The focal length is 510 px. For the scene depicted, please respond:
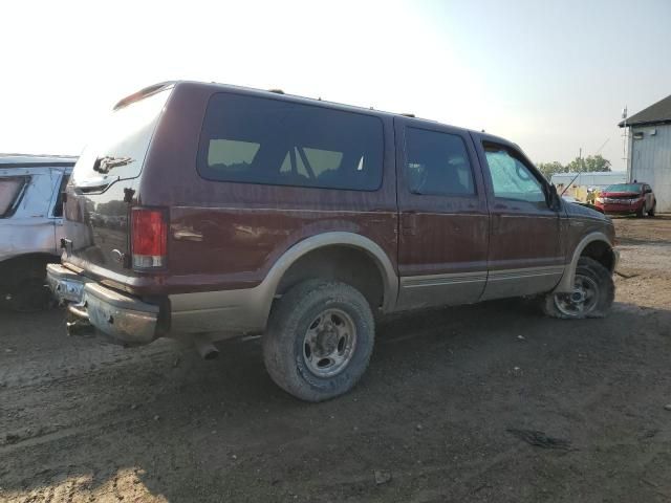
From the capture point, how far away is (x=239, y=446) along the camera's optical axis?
3027 mm

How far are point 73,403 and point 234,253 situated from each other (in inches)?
67.1

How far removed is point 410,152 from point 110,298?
2.48 m

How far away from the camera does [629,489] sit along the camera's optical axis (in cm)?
263

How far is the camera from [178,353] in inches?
181

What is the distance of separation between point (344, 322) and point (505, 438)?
1.32m

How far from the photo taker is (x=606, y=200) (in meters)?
23.5

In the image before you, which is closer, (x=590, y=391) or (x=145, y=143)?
(x=145, y=143)

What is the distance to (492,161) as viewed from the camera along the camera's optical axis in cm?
483

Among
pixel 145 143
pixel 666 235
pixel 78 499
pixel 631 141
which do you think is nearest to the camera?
pixel 78 499

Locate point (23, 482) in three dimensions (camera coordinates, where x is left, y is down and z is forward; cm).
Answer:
(163, 121, 268)

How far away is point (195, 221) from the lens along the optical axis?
9.80 feet

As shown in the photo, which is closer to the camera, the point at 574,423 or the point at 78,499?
the point at 78,499

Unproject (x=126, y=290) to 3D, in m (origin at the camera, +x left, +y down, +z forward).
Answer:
(1.24, 0.23, 3.03)

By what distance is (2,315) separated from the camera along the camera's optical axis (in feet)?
19.4

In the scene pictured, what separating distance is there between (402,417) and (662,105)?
32733mm

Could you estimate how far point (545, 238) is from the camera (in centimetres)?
515

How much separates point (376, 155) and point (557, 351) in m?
2.57

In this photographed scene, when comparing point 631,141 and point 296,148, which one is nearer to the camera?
point 296,148

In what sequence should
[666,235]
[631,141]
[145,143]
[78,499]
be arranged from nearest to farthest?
[78,499] → [145,143] → [666,235] → [631,141]

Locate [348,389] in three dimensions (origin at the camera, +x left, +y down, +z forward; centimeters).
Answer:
(-10, 101, 375)

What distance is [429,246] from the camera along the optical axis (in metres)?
4.14

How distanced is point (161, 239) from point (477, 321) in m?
3.99
